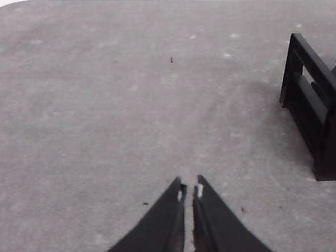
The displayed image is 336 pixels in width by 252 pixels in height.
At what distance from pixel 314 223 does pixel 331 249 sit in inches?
0.87

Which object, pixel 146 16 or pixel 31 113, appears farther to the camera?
pixel 146 16

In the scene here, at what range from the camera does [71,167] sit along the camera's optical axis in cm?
30.5

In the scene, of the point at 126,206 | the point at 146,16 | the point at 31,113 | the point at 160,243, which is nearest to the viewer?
the point at 160,243

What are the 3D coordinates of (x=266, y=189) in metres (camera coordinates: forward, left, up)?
(0.273, -0.079, -0.050)

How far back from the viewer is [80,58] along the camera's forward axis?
0.484 metres

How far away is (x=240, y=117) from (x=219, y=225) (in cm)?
27.0

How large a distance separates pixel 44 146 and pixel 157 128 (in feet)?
0.348

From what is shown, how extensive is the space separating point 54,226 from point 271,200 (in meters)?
0.161

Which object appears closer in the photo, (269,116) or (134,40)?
(269,116)

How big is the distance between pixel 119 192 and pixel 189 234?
68 millimetres

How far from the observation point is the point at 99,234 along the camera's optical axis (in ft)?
0.818

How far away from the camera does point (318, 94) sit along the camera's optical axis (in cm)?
31.5

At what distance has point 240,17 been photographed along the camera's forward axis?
59.2 cm

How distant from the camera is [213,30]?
0.546 m

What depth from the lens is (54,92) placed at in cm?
41.0

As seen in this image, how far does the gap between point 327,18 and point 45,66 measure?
45.9 centimetres

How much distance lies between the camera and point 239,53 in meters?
0.475

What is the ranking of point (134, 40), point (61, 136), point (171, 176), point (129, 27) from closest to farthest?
point (171, 176) < point (61, 136) < point (134, 40) < point (129, 27)

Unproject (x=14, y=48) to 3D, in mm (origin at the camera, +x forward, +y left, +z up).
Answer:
(519, 226, 116)

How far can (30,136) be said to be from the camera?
0.344 meters

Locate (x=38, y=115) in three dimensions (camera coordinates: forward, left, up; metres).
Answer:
(0.372, 0.135, 0.012)

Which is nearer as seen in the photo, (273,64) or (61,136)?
(61,136)
